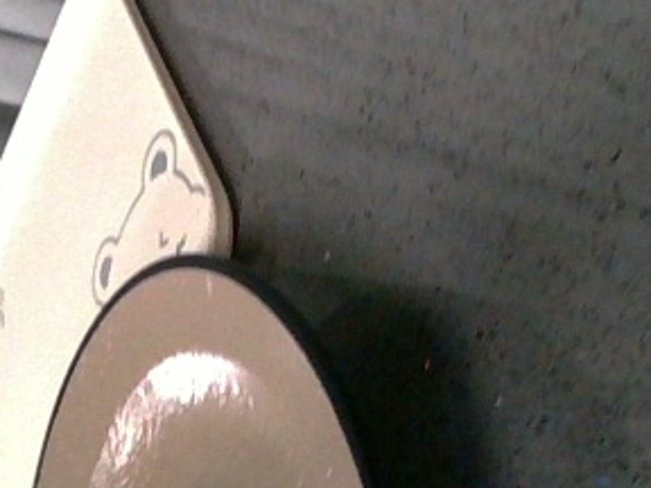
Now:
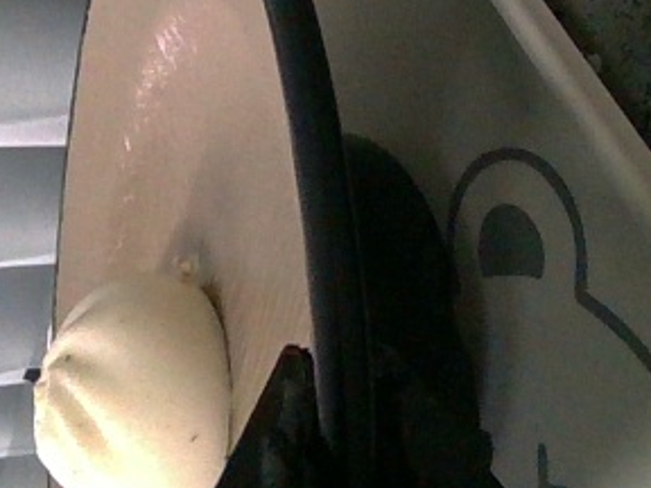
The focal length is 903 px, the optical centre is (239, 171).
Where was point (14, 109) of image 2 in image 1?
out of view
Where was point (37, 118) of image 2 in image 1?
out of view
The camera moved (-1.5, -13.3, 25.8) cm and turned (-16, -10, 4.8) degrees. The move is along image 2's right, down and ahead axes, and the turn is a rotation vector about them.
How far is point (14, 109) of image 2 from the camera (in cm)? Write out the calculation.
Same point in image 1: out of view, so can't triangulate
Depth ≈ 39.6 cm
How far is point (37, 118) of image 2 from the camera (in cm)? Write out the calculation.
Same point in image 1: out of view, so can't triangulate
Depth ≈ 40.5 cm
